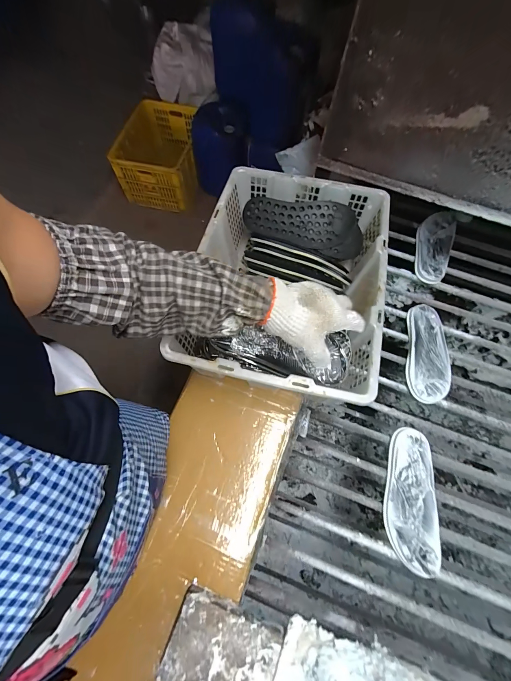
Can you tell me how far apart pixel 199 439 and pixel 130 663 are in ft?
1.098

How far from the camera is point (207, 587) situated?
1.519ft

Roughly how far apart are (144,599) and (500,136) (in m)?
1.002

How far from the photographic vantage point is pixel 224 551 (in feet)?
1.576

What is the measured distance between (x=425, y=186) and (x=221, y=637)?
91.7 centimetres

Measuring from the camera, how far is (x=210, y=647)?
0.414 m

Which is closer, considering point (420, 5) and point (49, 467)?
point (49, 467)

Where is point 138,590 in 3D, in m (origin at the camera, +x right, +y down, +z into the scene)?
(-0.194, 0.413, 0.461)

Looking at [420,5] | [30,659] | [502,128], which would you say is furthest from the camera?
[502,128]

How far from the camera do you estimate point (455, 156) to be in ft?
1.795

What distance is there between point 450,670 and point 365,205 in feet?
2.916

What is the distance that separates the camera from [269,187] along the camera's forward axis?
66.2 centimetres

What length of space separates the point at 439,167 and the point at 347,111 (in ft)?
0.724

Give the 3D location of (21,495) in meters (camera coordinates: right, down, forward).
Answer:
(-0.149, 0.099, 0.177)

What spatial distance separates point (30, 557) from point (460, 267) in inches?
41.44

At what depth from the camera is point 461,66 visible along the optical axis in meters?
0.447

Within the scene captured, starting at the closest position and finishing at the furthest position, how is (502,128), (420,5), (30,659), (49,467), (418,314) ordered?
(49,467) < (30,659) < (420,5) < (502,128) < (418,314)

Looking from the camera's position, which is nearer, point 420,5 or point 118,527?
point 118,527

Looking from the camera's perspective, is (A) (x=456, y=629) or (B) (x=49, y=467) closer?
(B) (x=49, y=467)

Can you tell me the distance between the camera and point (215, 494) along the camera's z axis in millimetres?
517

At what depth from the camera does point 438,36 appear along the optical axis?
421 millimetres

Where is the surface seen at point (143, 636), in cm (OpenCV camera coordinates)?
(-17.5, 46.6, 43.7)

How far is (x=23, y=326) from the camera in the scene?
0.547 feet
